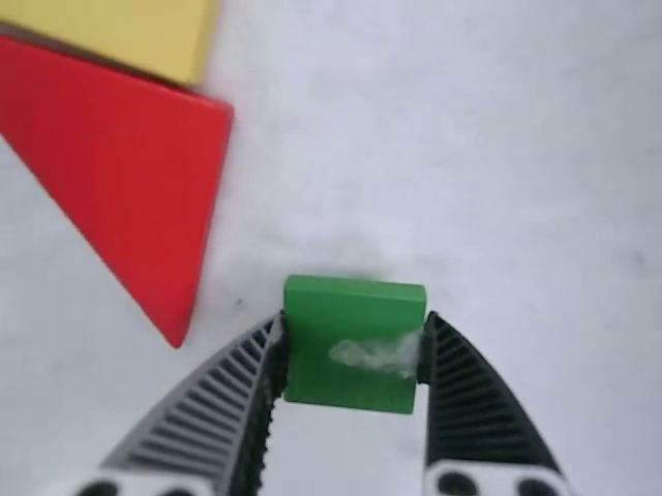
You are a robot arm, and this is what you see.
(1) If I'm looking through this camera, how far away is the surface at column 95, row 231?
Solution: Approx. 114 millimetres.
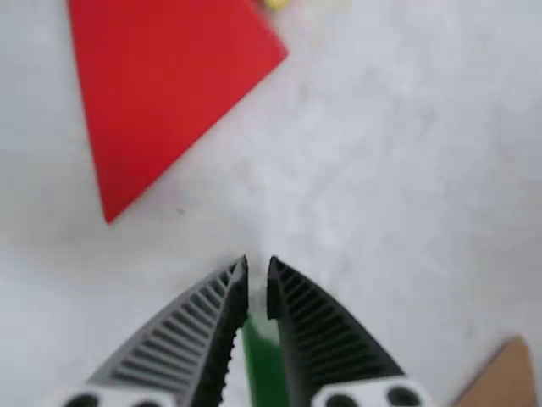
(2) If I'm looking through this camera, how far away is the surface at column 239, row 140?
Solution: Approx. 114 millimetres.
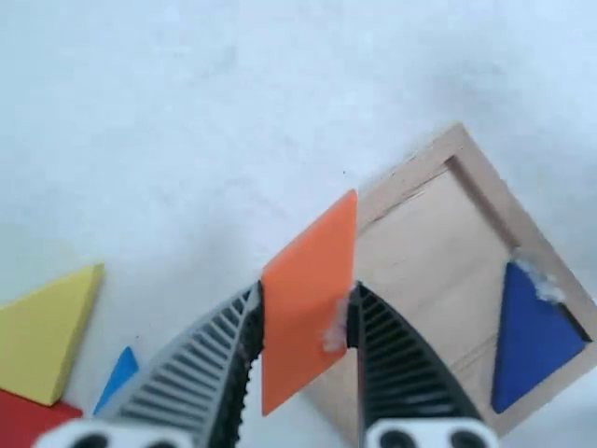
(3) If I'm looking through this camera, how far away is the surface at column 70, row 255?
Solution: Approx. 188 millimetres.
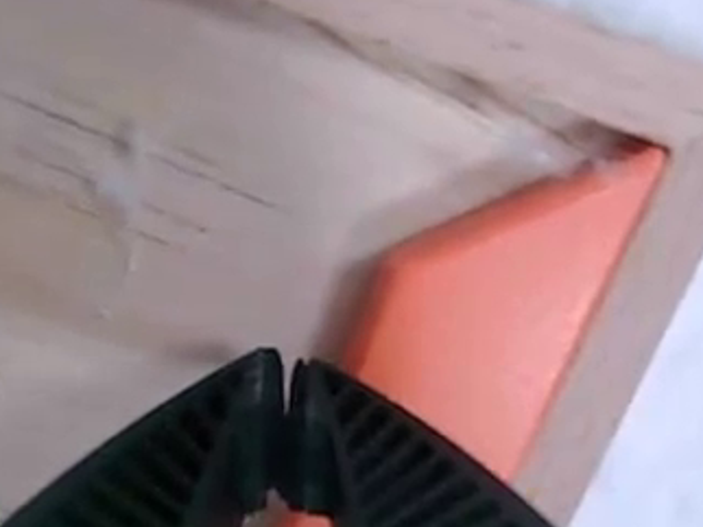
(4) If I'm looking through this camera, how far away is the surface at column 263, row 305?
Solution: Approx. 118 millimetres.
